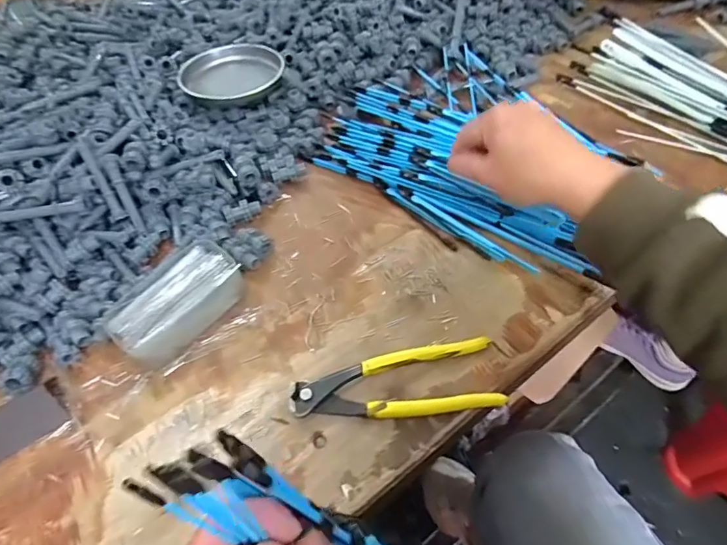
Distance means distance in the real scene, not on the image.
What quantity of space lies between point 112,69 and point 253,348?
1.496 feet

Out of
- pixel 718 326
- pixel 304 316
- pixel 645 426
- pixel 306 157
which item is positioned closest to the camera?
pixel 718 326

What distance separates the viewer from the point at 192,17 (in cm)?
73.4

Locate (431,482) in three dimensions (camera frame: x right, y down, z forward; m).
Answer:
(0.121, 0.371, 0.838)

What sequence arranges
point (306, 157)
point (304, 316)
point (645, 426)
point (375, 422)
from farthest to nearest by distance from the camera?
point (645, 426), point (306, 157), point (304, 316), point (375, 422)

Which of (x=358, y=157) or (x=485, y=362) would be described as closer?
(x=485, y=362)

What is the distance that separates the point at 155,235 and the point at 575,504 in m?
0.475

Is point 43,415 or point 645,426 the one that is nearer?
point 43,415

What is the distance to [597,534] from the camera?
39.3 cm

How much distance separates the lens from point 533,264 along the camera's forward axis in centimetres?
43.0

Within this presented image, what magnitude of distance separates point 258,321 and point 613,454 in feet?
3.154

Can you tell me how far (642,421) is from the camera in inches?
40.42

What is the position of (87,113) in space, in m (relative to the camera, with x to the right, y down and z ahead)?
(-0.316, -0.183, 0.547)

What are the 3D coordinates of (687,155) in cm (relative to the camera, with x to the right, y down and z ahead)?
(33.4, -12.1, 48.0)

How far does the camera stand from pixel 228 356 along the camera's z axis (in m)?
0.421

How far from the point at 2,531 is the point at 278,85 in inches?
20.52

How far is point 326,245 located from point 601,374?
0.723m

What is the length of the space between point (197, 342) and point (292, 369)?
97 millimetres

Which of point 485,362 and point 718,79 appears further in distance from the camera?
point 718,79

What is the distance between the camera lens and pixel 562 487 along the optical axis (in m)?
0.415

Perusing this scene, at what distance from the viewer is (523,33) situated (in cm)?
62.6

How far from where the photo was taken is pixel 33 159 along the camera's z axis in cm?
51.5

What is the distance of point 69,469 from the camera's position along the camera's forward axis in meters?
0.384
